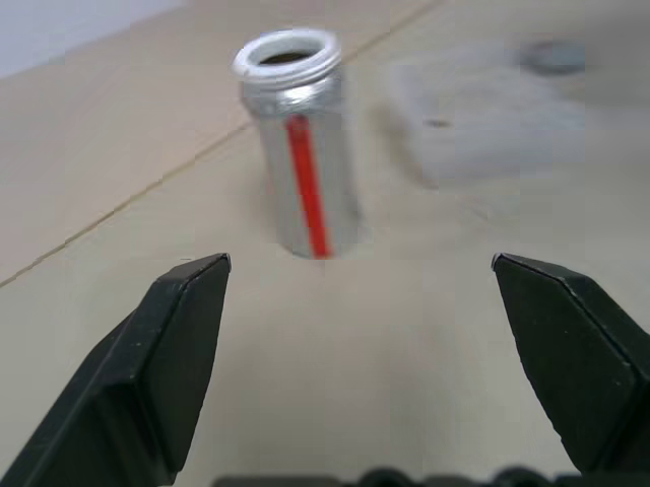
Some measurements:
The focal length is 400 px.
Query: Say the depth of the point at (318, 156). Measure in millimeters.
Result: 198 mm
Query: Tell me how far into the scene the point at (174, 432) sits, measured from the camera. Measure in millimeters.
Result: 67 mm
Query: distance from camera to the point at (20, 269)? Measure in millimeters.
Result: 254 mm
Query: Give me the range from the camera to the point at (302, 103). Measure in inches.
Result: 7.1 in
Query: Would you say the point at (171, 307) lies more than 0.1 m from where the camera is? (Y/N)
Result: N
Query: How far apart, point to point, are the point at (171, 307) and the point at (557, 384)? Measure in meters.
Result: 0.074 m
